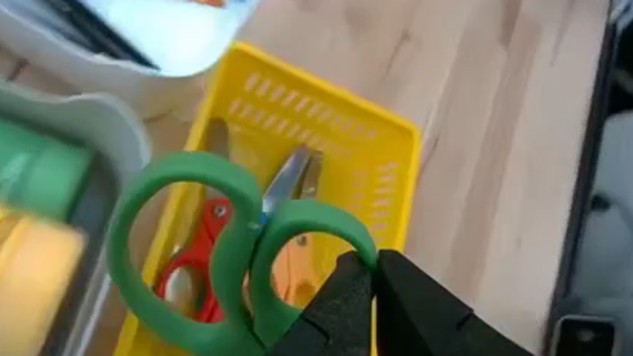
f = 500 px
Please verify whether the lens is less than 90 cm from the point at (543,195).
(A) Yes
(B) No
A
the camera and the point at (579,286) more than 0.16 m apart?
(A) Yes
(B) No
A
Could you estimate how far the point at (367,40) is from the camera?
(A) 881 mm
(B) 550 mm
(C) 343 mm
C
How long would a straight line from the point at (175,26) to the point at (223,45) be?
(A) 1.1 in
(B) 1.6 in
A
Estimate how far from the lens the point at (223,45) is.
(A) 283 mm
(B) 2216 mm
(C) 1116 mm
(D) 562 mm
A
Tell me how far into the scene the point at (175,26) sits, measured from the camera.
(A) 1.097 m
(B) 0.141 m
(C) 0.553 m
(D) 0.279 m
D
